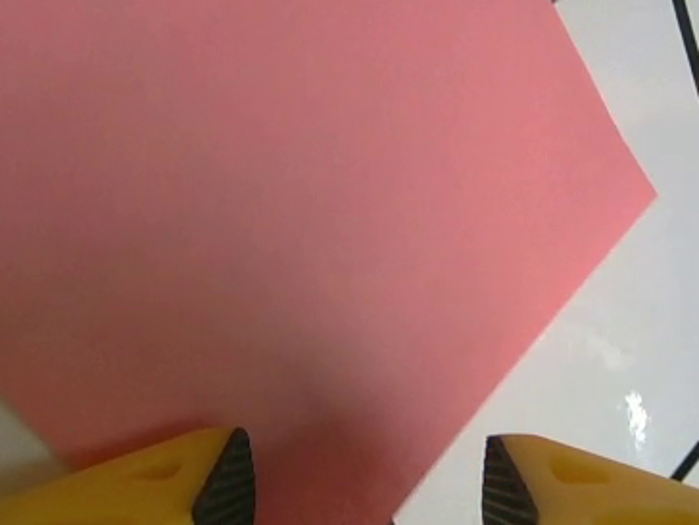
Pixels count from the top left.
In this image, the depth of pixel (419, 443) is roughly 11.6 centimeters.
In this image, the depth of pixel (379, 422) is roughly 11.1 centimeters.
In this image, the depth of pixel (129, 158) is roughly 8.6 centimeters.
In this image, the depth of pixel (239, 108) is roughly 9.2 centimeters.
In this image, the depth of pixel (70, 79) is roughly 8.1 centimeters.
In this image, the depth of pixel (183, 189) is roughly 9.0 centimeters.
